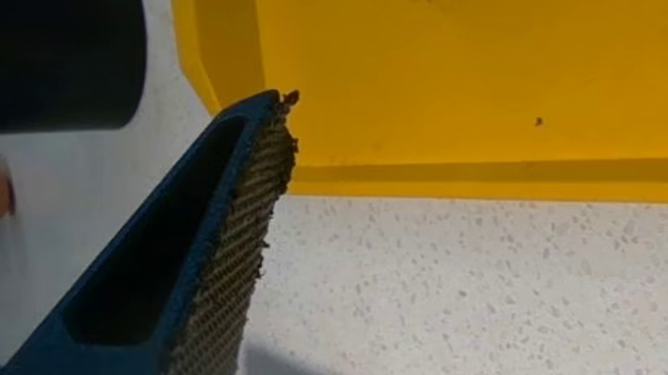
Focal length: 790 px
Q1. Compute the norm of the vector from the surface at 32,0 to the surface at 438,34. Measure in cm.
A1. 29.4

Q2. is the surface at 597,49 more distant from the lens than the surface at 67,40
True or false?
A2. false

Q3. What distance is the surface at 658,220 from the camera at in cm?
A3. 23.0

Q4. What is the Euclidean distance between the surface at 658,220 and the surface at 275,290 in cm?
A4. 23.5

